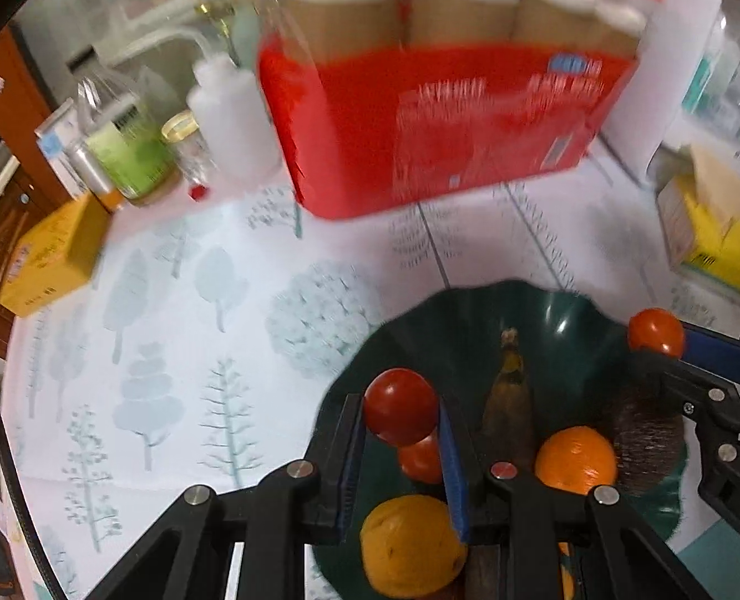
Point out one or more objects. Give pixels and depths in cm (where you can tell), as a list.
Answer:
- yellow box [49,255]
- yellow-orange fruit [412,546]: 11.9 cm
- brown banana [509,388]: 14.9 cm
- red tomato [401,405]: 10.2 cm
- tablecloth [176,333]: 23.7 cm
- dark green bowl [559,322]: 19.4 cm

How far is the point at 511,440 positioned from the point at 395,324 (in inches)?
3.58

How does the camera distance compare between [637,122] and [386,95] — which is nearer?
[386,95]

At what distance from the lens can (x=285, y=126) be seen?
180 mm

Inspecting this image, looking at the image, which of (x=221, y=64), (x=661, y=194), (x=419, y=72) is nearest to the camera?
(x=419, y=72)

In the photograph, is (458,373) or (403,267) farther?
(403,267)

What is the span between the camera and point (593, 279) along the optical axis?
0.228 metres

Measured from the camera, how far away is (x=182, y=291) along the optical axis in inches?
10.00

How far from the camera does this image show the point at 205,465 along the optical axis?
0.189 metres

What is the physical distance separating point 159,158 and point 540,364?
38.7 centimetres

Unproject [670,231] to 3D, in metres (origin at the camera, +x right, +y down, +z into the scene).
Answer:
(0.289, -0.073, 0.230)

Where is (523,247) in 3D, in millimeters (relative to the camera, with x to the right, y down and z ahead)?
(119, -43, 246)

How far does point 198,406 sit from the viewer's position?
8.20 inches

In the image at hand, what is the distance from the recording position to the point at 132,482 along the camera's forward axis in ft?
0.600

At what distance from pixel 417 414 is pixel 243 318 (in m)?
0.174

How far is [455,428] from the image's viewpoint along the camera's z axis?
89 mm

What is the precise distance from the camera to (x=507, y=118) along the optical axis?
19.6cm

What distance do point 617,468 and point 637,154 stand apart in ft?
1.010
